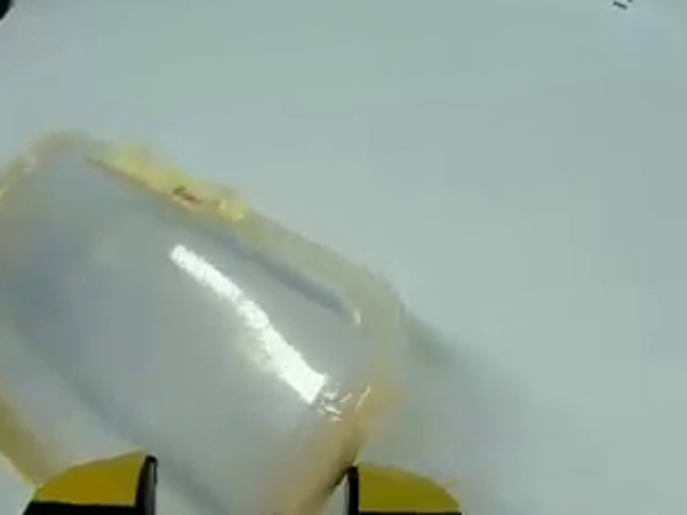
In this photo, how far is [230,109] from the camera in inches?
9.95

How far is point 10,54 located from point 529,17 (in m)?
0.430

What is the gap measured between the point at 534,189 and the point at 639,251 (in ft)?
0.186

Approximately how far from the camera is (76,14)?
0.330 metres

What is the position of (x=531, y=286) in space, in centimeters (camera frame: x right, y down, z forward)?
(7.9, 1.3, 19.1)

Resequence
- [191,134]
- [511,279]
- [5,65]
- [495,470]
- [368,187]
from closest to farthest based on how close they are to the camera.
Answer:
[495,470]
[511,279]
[368,187]
[191,134]
[5,65]

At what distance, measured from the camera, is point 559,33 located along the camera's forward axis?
22.6 cm

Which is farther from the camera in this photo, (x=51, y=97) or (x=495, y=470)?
(x=51, y=97)

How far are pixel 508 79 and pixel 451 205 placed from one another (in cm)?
7.7

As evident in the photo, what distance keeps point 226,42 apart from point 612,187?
0.232m

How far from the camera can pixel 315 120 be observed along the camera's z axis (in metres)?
0.238

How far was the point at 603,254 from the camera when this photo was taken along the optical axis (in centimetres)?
18.8

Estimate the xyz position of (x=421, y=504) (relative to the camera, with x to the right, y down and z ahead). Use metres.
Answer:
(0.018, 0.051, 0.091)

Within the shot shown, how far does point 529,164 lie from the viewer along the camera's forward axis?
8.17 inches

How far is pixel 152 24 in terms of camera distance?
29.6 centimetres

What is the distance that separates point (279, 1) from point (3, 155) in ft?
0.760

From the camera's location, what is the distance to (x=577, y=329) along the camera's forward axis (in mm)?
181

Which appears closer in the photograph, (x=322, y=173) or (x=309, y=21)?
(x=322, y=173)

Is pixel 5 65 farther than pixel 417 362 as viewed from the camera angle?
Yes

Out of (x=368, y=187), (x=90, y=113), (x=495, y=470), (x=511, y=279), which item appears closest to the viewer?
(x=495, y=470)

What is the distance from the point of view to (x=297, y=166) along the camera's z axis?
231mm

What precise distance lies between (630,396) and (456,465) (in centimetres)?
7.7

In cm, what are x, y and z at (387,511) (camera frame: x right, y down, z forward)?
(1.1, 5.1, 8.9)
